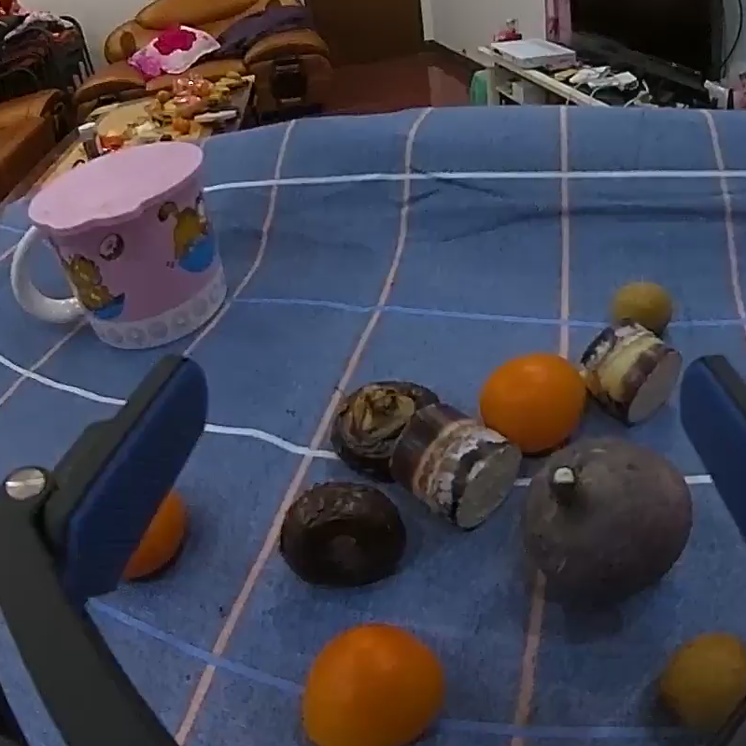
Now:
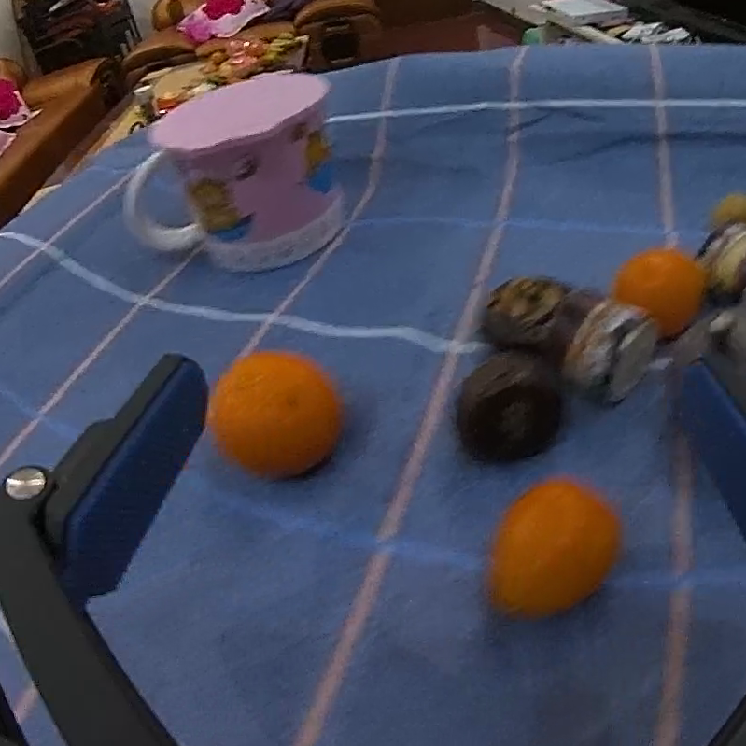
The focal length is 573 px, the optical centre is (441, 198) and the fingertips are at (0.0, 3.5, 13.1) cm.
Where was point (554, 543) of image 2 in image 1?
[364, 695]
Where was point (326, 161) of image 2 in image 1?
[202, 238]
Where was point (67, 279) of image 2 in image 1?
out of view
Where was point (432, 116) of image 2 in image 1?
[323, 186]
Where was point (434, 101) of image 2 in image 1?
[326, 170]
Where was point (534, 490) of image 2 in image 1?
[348, 636]
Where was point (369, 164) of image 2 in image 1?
[259, 236]
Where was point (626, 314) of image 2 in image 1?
[480, 438]
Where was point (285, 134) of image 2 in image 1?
[149, 215]
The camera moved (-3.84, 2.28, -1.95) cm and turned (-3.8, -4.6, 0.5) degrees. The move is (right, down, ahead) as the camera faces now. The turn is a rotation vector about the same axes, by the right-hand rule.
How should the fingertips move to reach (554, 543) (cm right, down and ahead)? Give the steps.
Match in image 1: (364, 695)
Lens distortion: too large to triangulate
Depth by eye ≈ 12.3 cm
Right of the camera ≈ 2.8 cm
Down from the camera ≈ 8.7 cm
From the fingertips = (right, down, depth) - fingertips = (2.8, 8.7, 12.3) - (0.0, 3.5, 13.1) = (2.8, 5.2, -0.8) cm
Would closing now pinch that exact spot? no
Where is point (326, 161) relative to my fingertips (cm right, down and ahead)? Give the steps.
Match in image 1: (202, 238)
Lens distortion: too large to triangulate
Depth by eye ≈ 30.9 cm
Right of the camera = (x - centre x) × depth / focal length = (326 - 441) × 30.9 / 573 = -6.2 cm
Down from the camera = (y - centre y) × depth / focal length = (161 - 198) × 30.9 / 573 = -2.0 cm
From the fingertips = (right, down, depth) - fingertips = (-6.2, -2.0, 30.9) - (0.0, 3.5, 13.1) = (-6.2, -5.5, 17.8) cm
Would closing now pinch that exact spot? no
